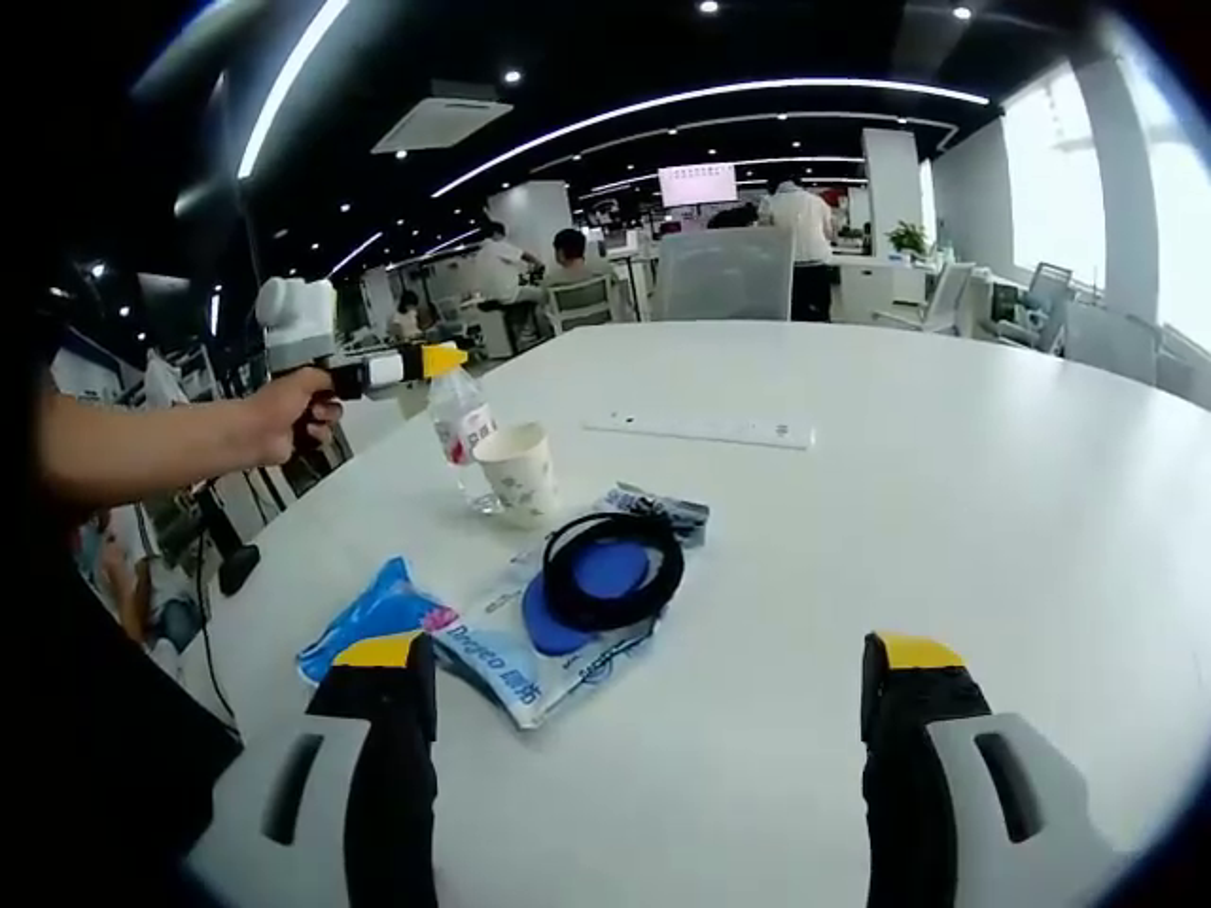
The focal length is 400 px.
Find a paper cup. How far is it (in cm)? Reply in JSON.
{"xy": [519, 490], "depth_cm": 34.2}
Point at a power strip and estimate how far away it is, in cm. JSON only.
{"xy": [767, 434], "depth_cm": 45.3}
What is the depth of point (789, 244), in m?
0.90
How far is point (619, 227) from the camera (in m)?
3.38
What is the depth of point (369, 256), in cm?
447.0
